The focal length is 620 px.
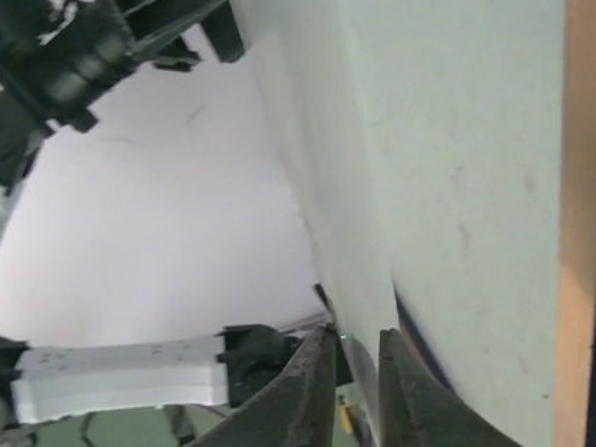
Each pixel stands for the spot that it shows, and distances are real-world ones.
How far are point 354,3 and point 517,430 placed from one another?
8.62 inches

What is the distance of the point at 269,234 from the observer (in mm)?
934

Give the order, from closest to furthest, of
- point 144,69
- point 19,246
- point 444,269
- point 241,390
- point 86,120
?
point 444,269 → point 86,120 → point 241,390 → point 144,69 → point 19,246

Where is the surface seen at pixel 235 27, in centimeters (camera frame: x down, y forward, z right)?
(-16.0, 52.3, -4.9)

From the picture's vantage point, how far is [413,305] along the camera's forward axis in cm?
36.6

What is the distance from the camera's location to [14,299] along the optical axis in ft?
2.962

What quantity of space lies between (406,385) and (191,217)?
2.653 ft

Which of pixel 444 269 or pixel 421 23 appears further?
pixel 444 269

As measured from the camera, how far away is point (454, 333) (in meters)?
0.296

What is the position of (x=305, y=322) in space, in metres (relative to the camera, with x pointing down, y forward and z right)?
(0.171, 1.053, 0.015)

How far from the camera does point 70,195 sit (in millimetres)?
835

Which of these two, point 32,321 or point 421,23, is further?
point 32,321

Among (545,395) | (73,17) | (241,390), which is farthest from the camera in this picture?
(241,390)

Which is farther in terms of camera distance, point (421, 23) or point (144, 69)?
point (144, 69)

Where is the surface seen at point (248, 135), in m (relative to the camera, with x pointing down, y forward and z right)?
(-0.115, 0.840, -0.063)

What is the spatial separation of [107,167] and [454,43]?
27.10 inches

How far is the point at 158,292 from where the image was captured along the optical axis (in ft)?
3.115

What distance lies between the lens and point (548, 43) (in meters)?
0.143

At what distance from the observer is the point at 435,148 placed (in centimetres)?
24.8

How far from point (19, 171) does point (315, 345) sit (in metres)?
0.484

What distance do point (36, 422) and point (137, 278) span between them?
0.334 meters

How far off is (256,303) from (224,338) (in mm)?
362

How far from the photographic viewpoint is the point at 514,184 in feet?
0.600
